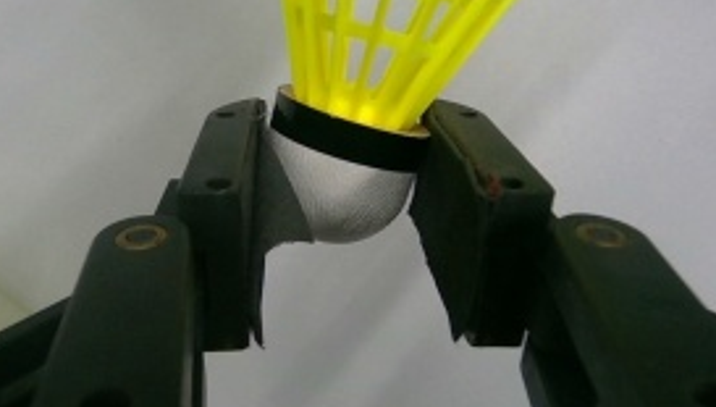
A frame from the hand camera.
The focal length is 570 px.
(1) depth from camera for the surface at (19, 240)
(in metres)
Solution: About 0.151 m.
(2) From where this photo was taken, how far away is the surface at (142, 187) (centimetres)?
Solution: About 15.8 cm from the camera.
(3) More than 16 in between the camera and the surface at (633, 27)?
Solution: nope
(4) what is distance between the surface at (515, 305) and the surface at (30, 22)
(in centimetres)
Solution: Approximately 14.6 cm.
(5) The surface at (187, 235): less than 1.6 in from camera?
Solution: nope
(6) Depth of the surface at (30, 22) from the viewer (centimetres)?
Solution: The surface at (30, 22) sits about 15.0 cm away.
